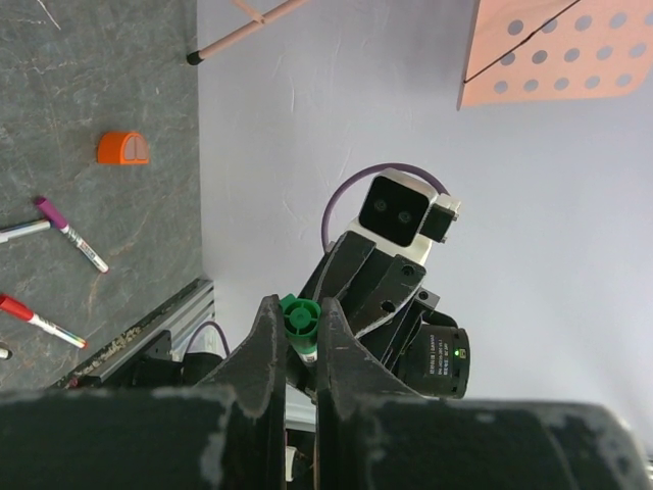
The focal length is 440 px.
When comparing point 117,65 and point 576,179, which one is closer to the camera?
point 117,65

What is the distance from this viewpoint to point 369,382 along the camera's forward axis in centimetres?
7.9

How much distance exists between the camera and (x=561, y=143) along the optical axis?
30.04 inches

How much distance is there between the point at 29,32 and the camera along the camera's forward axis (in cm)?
39.8

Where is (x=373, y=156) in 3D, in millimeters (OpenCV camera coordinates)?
(84, -159, 802)

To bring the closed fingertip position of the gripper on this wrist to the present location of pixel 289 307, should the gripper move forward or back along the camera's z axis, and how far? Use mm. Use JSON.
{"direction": "back", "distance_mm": 21}

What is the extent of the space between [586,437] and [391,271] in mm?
236

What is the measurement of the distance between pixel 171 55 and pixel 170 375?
0.478 m

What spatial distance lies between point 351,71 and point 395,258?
580mm

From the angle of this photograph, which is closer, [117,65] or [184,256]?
[117,65]

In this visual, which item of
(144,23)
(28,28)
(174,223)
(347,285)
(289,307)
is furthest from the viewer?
(174,223)

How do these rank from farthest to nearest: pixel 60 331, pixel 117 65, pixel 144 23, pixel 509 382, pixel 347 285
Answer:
pixel 509 382, pixel 144 23, pixel 117 65, pixel 60 331, pixel 347 285

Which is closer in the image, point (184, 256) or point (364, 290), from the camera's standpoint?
point (364, 290)

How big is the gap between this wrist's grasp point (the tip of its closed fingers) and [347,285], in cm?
11.0

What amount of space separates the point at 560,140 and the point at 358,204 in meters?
0.360

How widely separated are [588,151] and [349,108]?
16.23 inches

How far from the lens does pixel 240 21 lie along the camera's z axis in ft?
2.498

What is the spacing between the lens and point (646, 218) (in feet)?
2.569

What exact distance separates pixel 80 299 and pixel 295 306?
46.6 centimetres

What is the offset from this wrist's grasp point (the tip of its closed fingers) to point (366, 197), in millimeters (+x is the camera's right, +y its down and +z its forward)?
(35, -51, 155)

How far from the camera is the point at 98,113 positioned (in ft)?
1.663

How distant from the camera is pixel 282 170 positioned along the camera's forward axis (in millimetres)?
827

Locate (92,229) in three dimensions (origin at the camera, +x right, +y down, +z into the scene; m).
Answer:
(-0.279, -0.019, 0.513)

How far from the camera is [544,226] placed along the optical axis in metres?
0.804

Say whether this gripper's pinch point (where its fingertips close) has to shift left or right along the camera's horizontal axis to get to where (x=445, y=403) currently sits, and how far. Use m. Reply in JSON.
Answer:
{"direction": "right", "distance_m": 0.017}

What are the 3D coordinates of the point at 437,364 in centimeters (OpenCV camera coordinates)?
(8.2, 8.9, 33.0)

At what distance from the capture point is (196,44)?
29.72 inches
